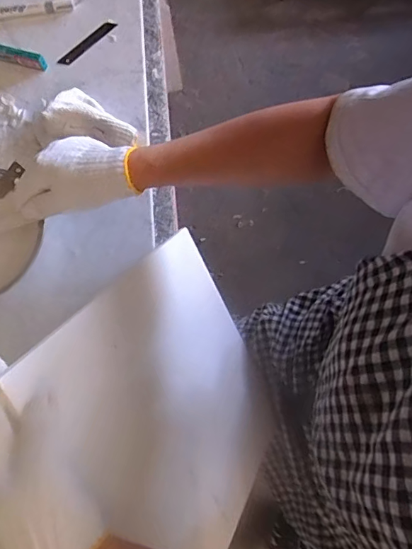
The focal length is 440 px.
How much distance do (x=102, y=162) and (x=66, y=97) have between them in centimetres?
20.3

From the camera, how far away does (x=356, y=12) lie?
1.64 m

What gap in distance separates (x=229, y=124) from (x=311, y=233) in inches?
39.41

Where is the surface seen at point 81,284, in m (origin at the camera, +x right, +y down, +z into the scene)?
(-0.151, 0.012, 0.523)

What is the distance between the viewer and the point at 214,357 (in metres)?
0.55

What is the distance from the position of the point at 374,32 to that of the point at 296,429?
1635 millimetres

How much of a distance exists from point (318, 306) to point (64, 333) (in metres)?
0.33

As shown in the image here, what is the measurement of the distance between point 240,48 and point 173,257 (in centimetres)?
132.1

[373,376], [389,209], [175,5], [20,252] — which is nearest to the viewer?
[373,376]

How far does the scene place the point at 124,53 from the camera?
608 mm

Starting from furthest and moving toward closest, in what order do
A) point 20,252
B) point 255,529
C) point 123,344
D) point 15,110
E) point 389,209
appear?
1. point 255,529
2. point 15,110
3. point 20,252
4. point 123,344
5. point 389,209

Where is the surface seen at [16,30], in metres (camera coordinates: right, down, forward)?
(-0.277, -0.357, 0.614)

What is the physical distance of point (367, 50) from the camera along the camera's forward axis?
1.62m

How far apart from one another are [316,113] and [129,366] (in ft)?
0.97

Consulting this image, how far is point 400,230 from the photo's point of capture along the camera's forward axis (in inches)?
12.53

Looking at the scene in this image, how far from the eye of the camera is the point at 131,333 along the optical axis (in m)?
0.44

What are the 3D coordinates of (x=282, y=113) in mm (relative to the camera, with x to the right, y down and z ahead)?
(70, -148, 400)

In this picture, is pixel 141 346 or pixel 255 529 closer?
pixel 141 346

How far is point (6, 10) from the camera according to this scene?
2.012 feet

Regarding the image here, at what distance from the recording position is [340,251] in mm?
1349

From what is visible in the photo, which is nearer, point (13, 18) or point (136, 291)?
point (136, 291)

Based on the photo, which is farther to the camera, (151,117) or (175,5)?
(175,5)

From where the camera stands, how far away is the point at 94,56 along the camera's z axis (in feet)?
1.99
